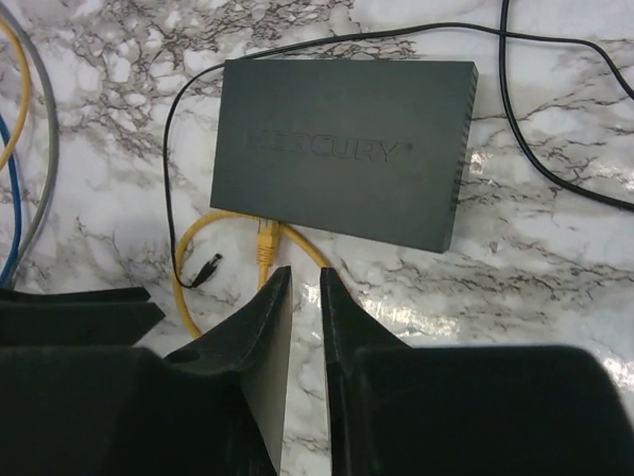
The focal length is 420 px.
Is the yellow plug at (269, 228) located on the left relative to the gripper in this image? yes
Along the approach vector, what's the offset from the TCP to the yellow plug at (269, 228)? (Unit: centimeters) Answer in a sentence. The yellow plug at (269, 228) lies ahead of the gripper tips, along the gripper axis, by 9.3 centimeters.
